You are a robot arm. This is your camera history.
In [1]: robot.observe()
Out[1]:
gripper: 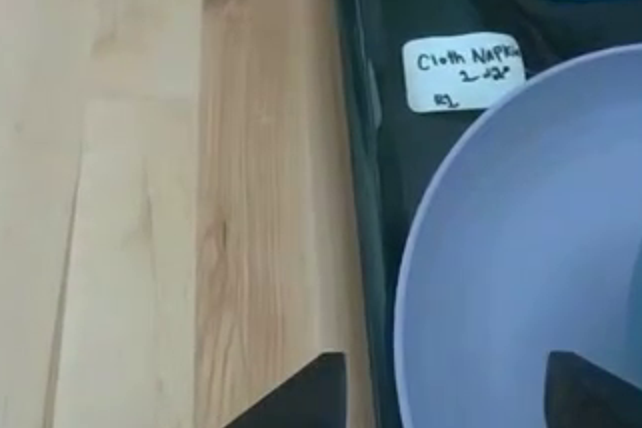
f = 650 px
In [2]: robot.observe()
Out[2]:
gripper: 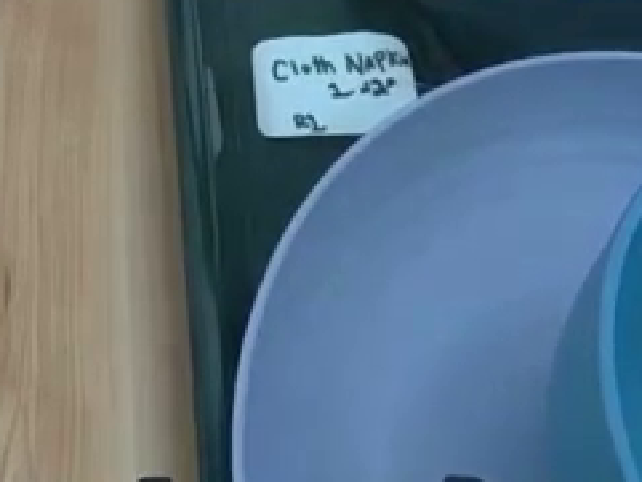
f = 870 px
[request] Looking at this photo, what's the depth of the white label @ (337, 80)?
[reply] 268mm
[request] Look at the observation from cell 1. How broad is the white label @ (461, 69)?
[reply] 51mm
